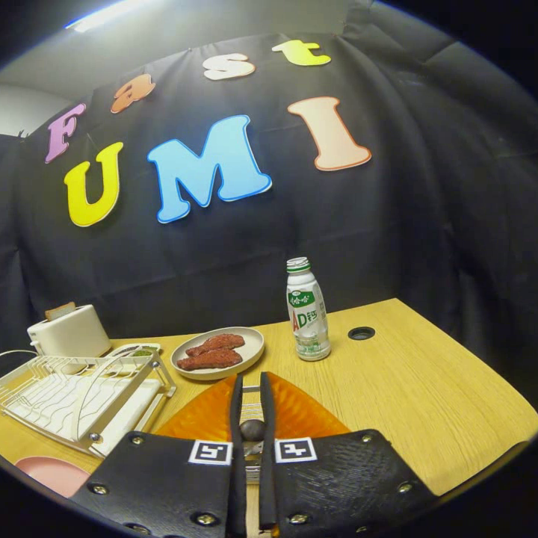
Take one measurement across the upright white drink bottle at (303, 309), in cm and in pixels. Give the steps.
Physical span ≈ 6.2 cm
Edges: (287, 313), (324, 305)
Span in pixels = sqrt((324 - 287)^2 + (313 - 305)^2) = 38 px
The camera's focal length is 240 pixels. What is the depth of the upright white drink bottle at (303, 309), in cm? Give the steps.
Depth = focal length * physical span / span in pixels = 240 * 6.2 / 38 = 39.2 cm
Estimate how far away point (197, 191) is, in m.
0.637
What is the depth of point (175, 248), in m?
0.675
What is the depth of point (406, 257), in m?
0.584
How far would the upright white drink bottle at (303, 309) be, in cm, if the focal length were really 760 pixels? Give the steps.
Depth = focal length * physical span / span in pixels = 760 * 6.2 / 38 = 124.0 cm
